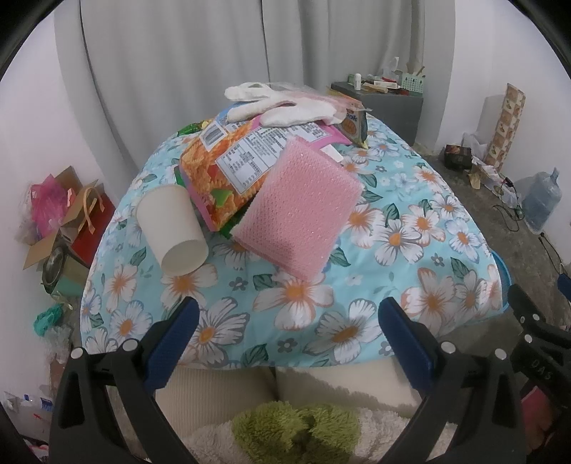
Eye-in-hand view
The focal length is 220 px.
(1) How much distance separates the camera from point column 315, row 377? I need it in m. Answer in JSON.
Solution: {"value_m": 0.201}
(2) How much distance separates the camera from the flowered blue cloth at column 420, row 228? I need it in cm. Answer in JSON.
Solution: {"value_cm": 23.1}
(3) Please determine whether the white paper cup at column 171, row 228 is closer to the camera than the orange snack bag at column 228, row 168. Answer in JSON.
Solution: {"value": true}
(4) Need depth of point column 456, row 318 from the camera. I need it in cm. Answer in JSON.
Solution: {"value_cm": 16.6}
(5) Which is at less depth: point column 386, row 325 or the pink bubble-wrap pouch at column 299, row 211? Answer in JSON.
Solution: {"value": "point column 386, row 325"}
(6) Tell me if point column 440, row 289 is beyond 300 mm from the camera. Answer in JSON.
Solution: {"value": false}
